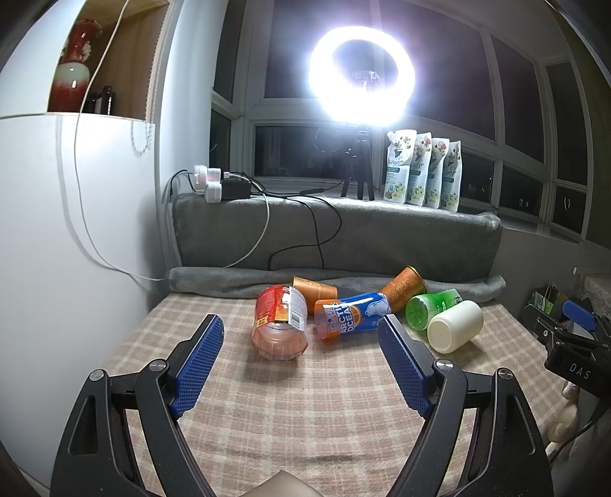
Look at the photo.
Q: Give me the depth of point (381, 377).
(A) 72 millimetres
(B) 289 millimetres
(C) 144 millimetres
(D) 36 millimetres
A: B
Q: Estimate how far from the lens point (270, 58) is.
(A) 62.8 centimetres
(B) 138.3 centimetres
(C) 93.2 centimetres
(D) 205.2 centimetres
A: C
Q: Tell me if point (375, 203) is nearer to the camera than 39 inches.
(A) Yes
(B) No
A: A
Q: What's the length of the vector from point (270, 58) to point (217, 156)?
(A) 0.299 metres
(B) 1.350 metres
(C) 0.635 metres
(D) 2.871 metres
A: C
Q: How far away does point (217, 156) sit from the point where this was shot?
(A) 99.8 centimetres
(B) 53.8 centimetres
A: A
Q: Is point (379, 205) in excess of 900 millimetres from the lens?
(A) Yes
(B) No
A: B
